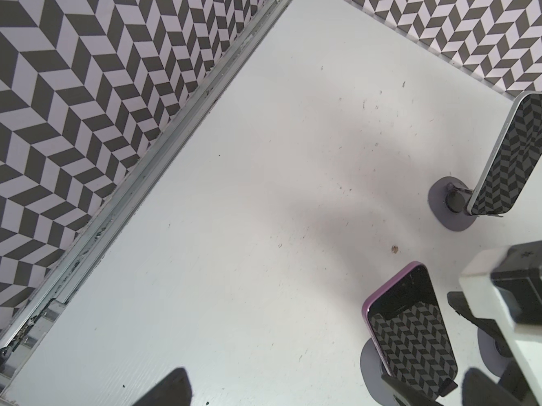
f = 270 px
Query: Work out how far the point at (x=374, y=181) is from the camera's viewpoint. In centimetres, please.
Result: It's roughly 40.3 cm from the lens.
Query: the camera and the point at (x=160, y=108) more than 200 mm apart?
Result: Yes
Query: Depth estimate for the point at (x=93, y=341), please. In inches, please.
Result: It's roughly 13.0 in from the lens.
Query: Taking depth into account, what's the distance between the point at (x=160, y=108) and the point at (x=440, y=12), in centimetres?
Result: ~50.7 cm
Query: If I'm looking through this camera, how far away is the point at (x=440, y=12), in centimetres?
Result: About 47.7 cm.
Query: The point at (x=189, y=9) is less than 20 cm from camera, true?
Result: No
